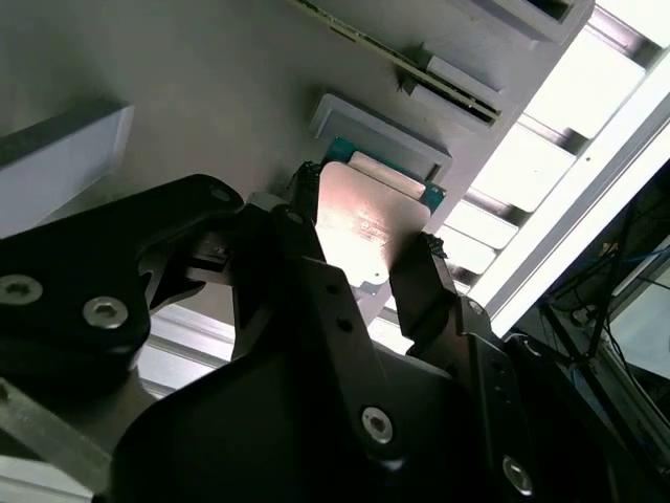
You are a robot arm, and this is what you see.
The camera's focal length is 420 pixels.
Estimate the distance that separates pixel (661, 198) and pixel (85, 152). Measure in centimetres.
Close to 131.2 centimetres.
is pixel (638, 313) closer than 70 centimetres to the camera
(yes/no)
no
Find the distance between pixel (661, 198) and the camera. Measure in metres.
1.061 metres or so.
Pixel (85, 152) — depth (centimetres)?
I'd estimate 14.9 centimetres.
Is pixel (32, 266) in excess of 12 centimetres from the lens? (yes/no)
no
